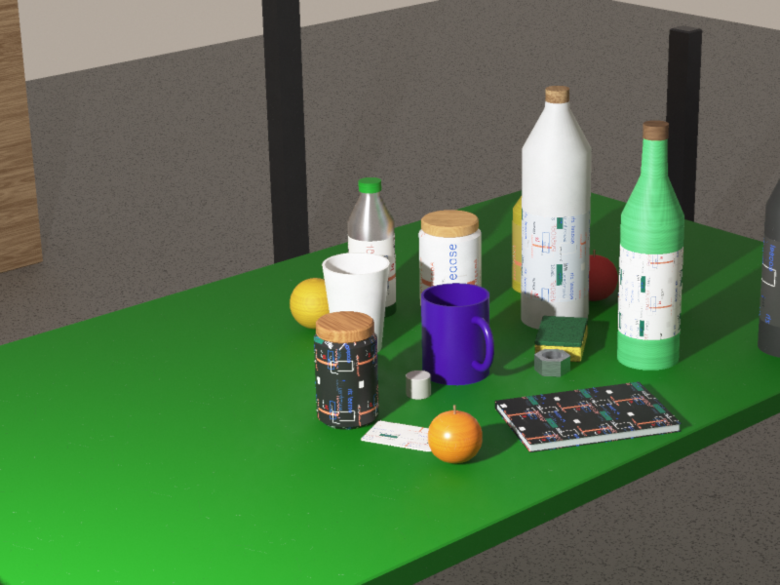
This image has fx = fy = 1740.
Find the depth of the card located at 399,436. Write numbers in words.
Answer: six feet
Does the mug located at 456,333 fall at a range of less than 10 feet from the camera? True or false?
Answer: true
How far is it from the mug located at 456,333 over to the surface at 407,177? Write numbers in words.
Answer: eleven feet
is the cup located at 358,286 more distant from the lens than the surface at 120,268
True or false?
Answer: false
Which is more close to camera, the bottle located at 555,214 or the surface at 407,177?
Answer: the bottle located at 555,214
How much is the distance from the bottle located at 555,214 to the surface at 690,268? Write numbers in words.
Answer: one foot
